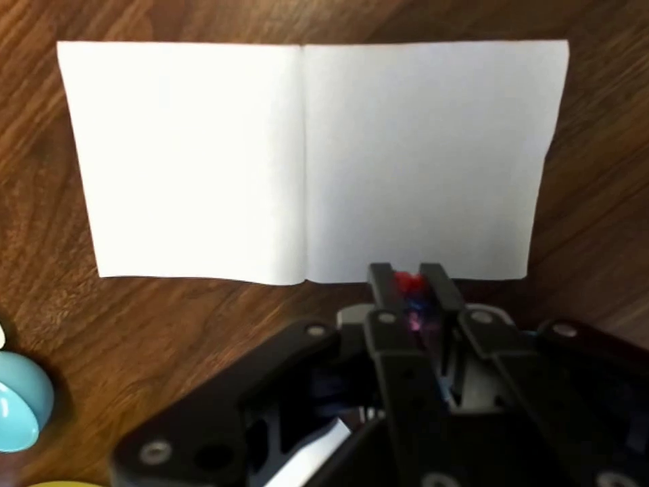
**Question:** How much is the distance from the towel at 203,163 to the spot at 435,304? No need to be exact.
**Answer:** ~149 mm.

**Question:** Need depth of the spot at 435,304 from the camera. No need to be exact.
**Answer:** ~145 mm.

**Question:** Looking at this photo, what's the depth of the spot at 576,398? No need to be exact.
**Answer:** ~92 mm.

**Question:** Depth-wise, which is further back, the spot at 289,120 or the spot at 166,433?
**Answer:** The spot at 289,120.

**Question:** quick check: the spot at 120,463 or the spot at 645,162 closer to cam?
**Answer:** The spot at 120,463.

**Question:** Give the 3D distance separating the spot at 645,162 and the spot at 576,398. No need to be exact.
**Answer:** ~203 mm.

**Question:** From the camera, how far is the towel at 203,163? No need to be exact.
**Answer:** ~247 mm.

